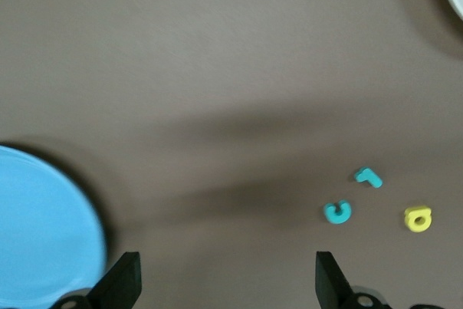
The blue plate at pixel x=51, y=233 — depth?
292 mm
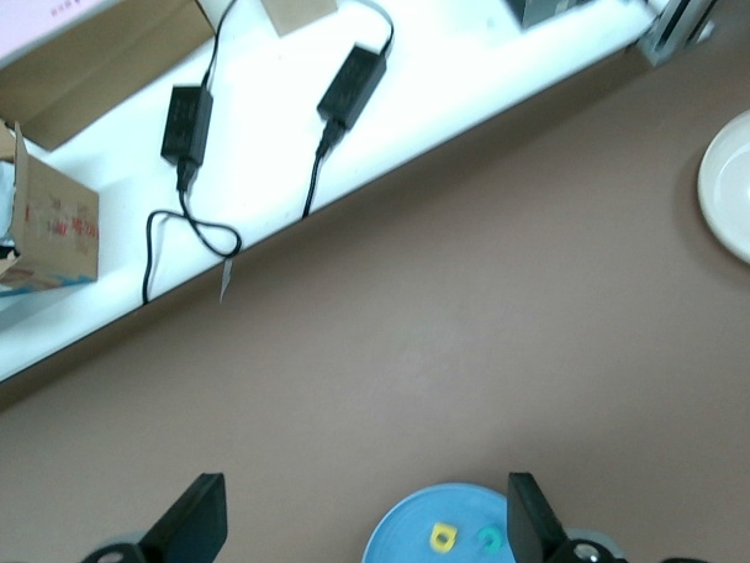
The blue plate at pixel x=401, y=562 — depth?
498 mm
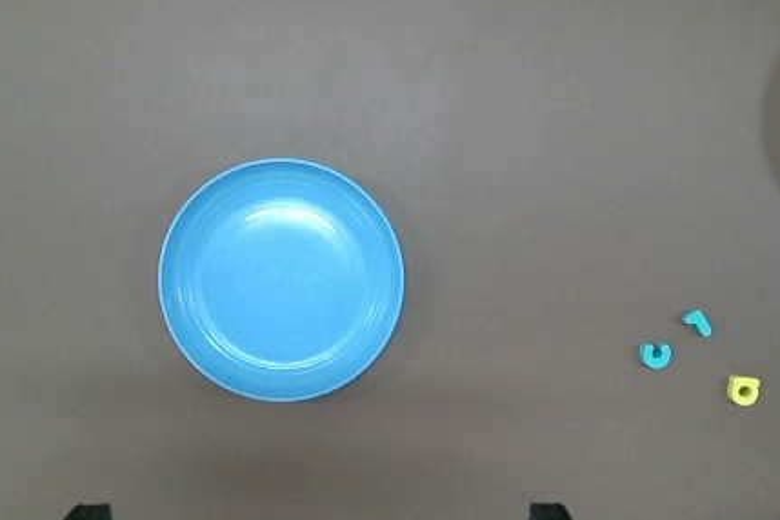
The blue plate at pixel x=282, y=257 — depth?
588 mm
